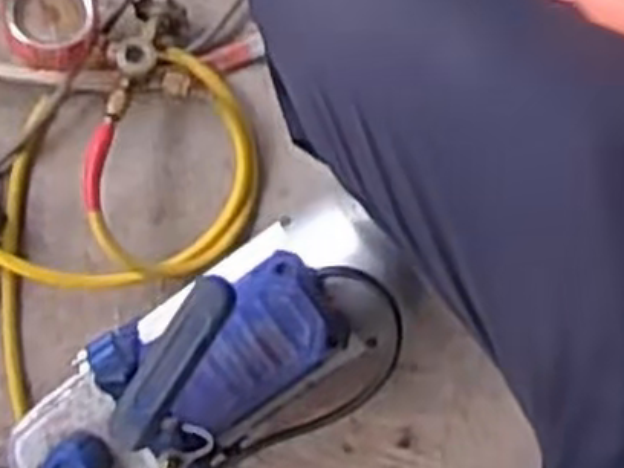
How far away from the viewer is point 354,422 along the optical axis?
2.933 ft

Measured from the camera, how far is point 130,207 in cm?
89.4

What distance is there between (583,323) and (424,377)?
35.4 centimetres

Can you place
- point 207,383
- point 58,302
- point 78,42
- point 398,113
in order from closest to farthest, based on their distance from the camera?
point 398,113 < point 207,383 < point 78,42 < point 58,302

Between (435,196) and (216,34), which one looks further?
(216,34)

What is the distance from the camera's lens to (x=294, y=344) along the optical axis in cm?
71.7

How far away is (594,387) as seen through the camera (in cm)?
55.2

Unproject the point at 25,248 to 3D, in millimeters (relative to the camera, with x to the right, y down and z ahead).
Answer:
(-239, 12, 907)

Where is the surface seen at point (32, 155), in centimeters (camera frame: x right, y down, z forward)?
(-23.1, -6.5, 90.5)

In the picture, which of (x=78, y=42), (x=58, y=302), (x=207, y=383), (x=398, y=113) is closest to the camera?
(x=398, y=113)

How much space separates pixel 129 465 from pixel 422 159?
12.95 inches

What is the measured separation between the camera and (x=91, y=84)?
2.880 feet

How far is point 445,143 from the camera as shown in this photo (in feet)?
1.823

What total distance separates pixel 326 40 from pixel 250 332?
0.716 feet

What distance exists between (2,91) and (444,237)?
0.476 m

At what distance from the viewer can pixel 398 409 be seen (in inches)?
35.14

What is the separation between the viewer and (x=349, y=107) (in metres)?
0.589

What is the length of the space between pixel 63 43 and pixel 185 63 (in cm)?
9.9

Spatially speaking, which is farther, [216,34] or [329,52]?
[216,34]

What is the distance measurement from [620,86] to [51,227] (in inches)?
21.42

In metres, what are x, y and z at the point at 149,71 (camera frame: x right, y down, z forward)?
(-0.124, -0.124, 0.841)

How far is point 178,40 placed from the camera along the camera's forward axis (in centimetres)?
87.8

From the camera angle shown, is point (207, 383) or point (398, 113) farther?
point (207, 383)
